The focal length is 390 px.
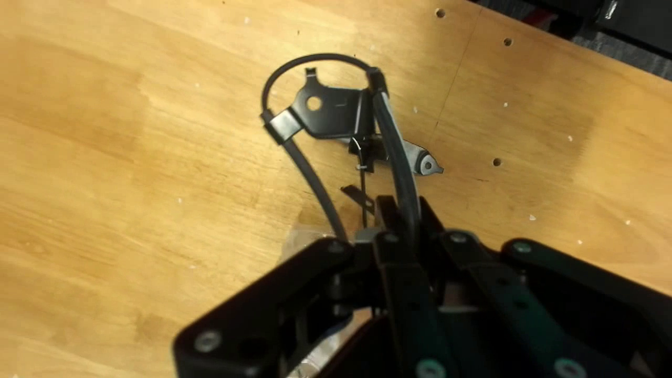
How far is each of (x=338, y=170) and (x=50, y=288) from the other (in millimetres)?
355

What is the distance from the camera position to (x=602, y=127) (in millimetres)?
427

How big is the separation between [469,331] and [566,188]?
0.410m

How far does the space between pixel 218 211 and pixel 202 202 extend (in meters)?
0.021

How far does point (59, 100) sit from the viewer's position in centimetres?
43.1

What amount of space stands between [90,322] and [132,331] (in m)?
0.049

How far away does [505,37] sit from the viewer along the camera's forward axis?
16.69 inches

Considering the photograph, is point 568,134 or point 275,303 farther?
point 568,134

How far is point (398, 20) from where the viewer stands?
1.392 ft

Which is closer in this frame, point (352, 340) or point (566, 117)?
point (352, 340)

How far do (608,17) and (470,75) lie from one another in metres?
0.137

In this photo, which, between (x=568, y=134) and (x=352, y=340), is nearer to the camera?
(x=352, y=340)

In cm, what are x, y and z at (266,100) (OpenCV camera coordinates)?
(-7.8, -10.0, 42.5)

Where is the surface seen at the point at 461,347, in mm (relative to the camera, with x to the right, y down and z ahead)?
(27, 34, 84)

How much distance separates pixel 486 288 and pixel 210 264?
38.9 centimetres

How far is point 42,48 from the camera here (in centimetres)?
42.8

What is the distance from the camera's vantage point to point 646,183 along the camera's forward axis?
1.407 ft

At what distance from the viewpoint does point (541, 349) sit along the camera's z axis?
2.87 inches

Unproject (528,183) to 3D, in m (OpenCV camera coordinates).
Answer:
(0.213, -0.008, 0.430)

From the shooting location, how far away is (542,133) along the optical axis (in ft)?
1.403

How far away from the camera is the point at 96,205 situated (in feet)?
1.428
